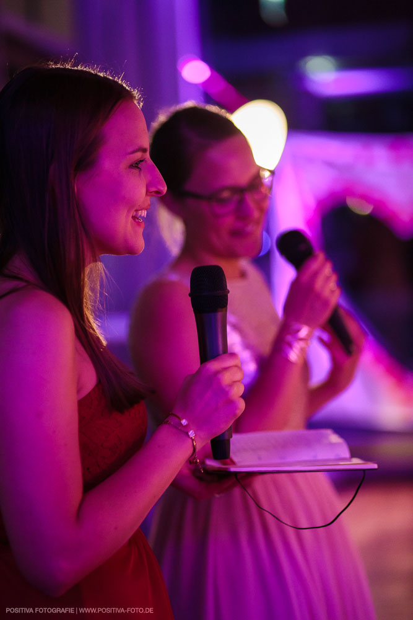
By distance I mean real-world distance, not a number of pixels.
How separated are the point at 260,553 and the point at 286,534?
80 millimetres

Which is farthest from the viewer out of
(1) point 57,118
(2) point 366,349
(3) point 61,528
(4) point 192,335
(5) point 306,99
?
(5) point 306,99

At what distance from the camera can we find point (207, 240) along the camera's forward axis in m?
1.49

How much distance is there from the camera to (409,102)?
4758mm

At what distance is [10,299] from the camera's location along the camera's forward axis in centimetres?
79

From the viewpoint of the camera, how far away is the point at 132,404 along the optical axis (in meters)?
0.97

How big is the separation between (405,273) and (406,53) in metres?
1.83

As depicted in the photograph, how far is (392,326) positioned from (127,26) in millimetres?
2863

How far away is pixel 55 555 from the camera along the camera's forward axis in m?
0.73

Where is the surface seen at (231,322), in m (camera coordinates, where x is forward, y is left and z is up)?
(1.48, -0.06, -0.03)

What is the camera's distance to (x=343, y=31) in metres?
4.74

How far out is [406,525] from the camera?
3.47 m

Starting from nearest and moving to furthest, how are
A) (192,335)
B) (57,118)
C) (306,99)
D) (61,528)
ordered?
(61,528) < (57,118) < (192,335) < (306,99)

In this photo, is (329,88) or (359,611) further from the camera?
(329,88)

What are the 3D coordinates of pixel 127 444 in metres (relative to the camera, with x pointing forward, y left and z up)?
(0.94, 0.13, -0.22)

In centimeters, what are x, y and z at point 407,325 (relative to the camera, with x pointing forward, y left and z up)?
(455, -158, -12)

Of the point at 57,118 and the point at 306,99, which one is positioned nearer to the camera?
the point at 57,118

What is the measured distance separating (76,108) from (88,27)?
2878 mm

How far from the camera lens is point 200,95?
3771 millimetres

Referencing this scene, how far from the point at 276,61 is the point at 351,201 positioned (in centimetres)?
155

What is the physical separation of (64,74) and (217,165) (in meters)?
0.58

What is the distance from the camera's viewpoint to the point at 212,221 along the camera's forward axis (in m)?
1.46

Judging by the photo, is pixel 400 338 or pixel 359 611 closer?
pixel 359 611
